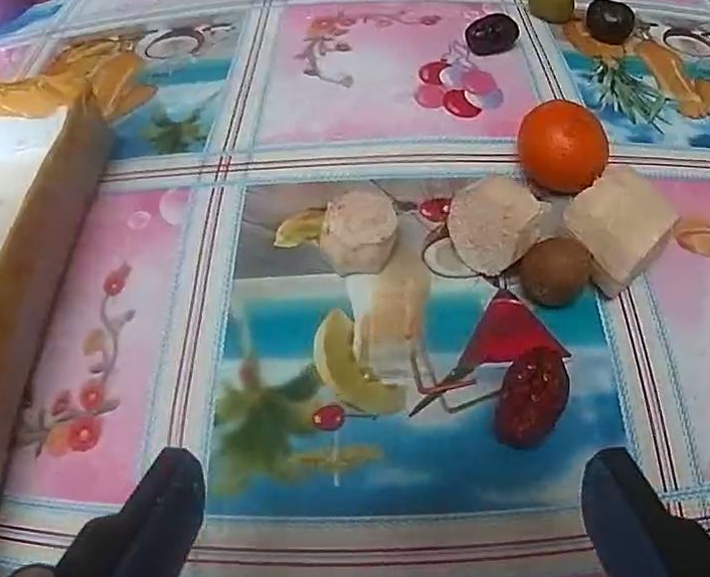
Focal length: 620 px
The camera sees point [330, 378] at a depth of 0.185 m.
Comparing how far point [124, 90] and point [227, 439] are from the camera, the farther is point [124, 90].
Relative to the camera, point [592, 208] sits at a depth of 0.182 m.
